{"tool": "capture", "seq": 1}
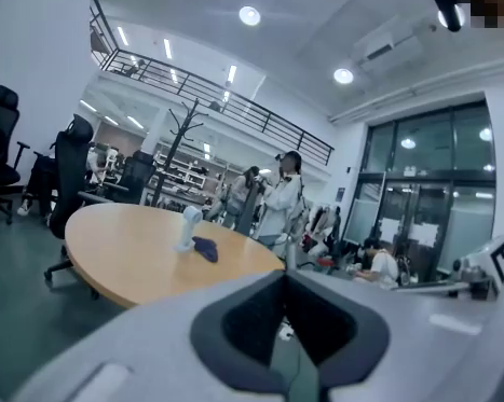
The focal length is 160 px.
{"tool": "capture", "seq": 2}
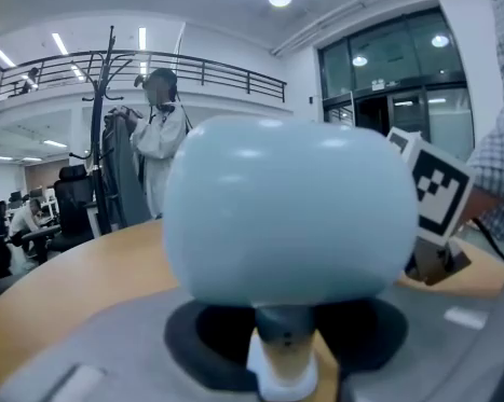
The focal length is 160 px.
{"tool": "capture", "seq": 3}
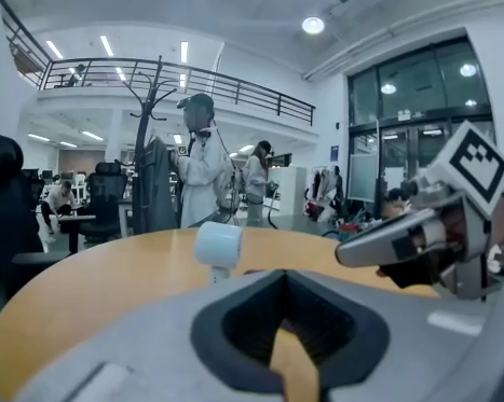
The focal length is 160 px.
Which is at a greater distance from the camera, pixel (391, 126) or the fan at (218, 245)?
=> pixel (391, 126)
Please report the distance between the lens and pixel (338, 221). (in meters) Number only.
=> 3.33
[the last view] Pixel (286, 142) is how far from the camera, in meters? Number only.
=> 4.41
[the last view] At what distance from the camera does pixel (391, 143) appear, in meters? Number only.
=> 2.62
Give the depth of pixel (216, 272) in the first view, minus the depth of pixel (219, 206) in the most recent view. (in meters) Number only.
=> -0.60
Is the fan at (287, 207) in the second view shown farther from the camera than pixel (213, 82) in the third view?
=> nope
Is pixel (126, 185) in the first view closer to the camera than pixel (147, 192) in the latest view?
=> nope
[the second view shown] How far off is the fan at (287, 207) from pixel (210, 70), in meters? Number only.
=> 4.31
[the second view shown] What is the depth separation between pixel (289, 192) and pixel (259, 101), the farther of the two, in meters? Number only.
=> 3.48
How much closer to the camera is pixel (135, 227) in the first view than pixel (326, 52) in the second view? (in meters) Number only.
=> 2.40
